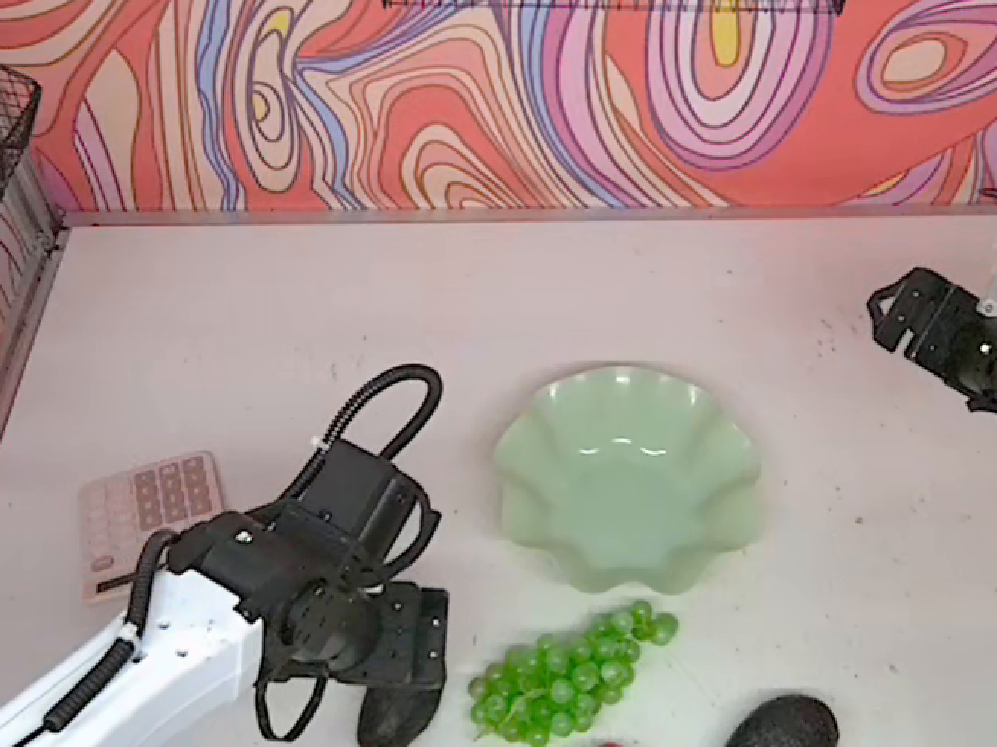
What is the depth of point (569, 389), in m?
1.022
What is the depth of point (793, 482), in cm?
102.8
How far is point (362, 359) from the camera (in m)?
1.114
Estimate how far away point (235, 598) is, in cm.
56.0
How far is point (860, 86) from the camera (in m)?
1.168
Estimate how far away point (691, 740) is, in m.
0.879
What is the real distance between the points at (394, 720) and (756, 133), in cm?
71.9
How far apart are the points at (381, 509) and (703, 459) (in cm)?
41.1
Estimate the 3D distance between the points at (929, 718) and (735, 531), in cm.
21.0
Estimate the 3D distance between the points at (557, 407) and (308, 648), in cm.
44.4
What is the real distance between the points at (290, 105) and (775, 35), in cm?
50.3
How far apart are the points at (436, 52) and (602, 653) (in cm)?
60.4
